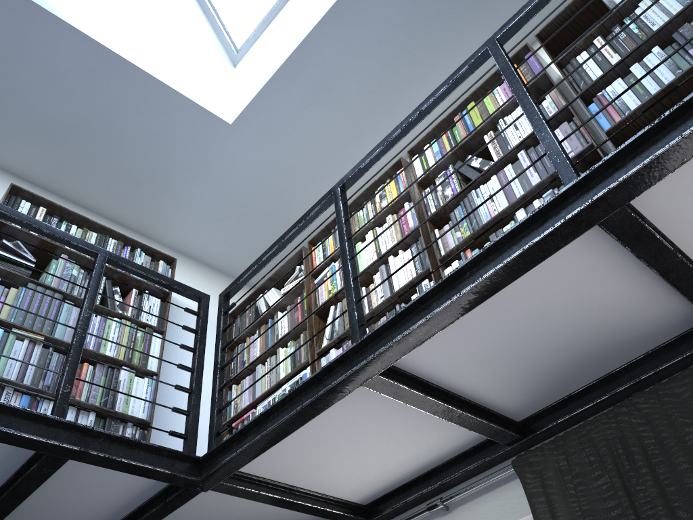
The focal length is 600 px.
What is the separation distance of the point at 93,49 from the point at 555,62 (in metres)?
2.38

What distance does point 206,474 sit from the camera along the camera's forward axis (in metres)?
2.25

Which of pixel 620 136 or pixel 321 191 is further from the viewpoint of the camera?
pixel 321 191

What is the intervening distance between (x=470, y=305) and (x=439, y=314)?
9cm

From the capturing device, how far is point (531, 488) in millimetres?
2180

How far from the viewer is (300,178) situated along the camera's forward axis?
3.97 meters

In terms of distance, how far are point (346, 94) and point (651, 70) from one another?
2.22m

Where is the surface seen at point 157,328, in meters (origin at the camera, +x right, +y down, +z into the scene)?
(-1.07, 0.53, 3.41)

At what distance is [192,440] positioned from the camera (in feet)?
7.79

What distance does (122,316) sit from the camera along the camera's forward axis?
331cm

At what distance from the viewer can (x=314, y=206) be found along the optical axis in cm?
258

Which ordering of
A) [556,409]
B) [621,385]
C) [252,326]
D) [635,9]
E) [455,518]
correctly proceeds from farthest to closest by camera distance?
[252,326]
[635,9]
[455,518]
[556,409]
[621,385]

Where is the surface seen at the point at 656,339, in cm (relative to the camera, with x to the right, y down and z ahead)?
(105, 35, 203)

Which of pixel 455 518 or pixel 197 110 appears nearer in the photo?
pixel 455 518

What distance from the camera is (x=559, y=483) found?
2.10 metres

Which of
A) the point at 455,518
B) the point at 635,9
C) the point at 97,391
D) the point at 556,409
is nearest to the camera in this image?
the point at 556,409

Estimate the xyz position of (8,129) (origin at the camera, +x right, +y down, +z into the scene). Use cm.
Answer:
(-198, -62, 352)

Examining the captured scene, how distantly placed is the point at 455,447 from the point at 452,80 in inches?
57.4

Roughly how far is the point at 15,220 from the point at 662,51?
268 centimetres

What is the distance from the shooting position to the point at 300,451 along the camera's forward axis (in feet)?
7.70

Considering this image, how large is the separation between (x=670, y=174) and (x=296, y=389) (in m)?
1.31

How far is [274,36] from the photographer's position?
3.74 meters
